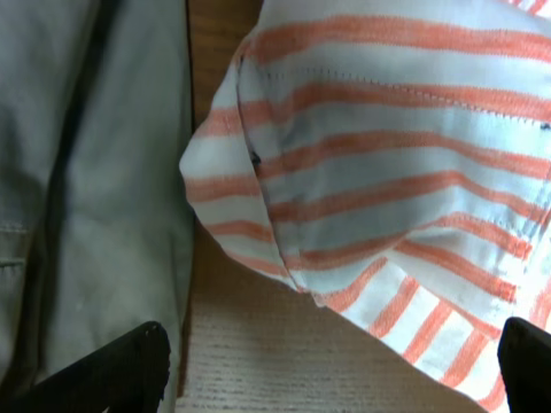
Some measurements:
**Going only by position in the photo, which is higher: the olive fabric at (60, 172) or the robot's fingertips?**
In the photo, the olive fabric at (60, 172) appears higher than the robot's fingertips.

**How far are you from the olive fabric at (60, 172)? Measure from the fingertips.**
Around 13.9 cm to the olive fabric at (60, 172).

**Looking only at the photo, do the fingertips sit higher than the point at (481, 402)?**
Yes.

